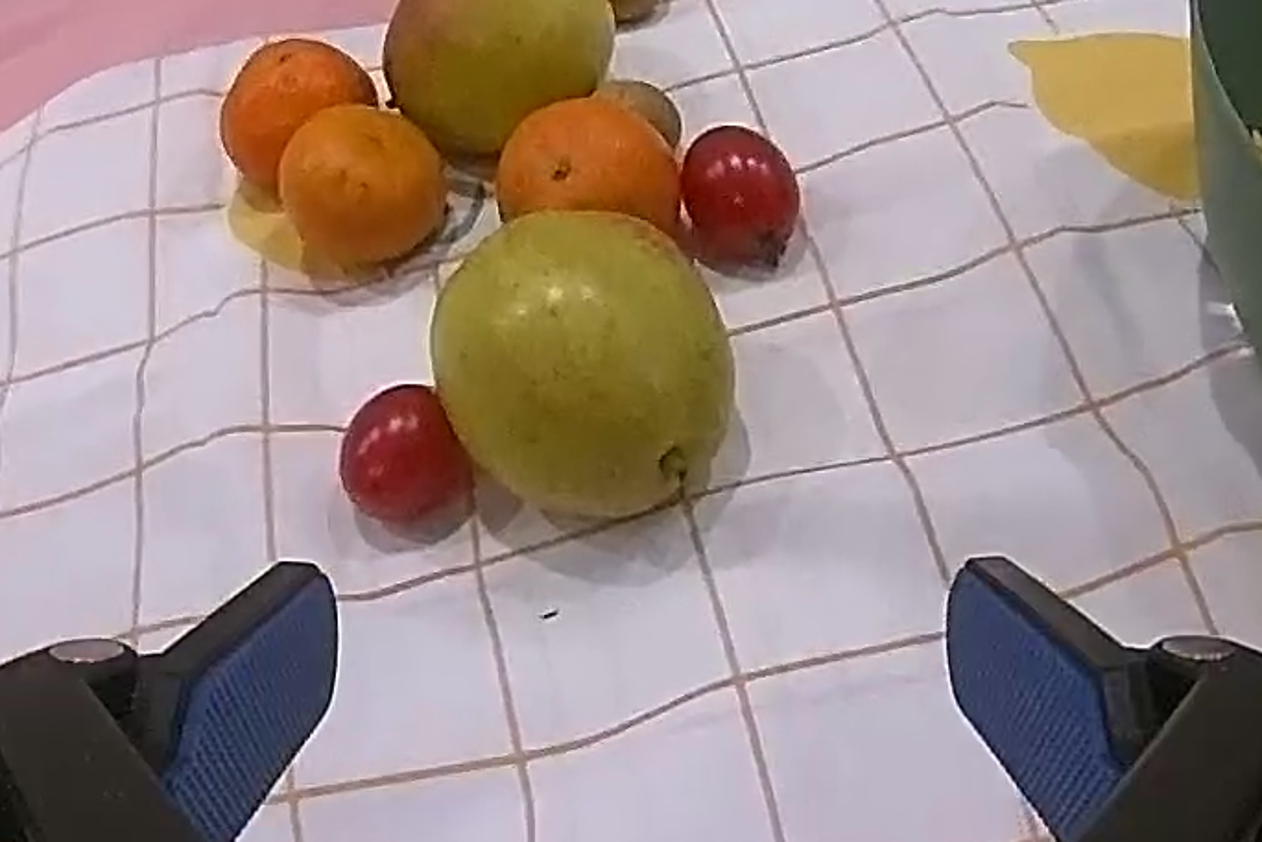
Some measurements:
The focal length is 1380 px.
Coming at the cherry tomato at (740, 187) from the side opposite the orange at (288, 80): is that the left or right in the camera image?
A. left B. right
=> B
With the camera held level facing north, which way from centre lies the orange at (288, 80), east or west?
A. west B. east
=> A
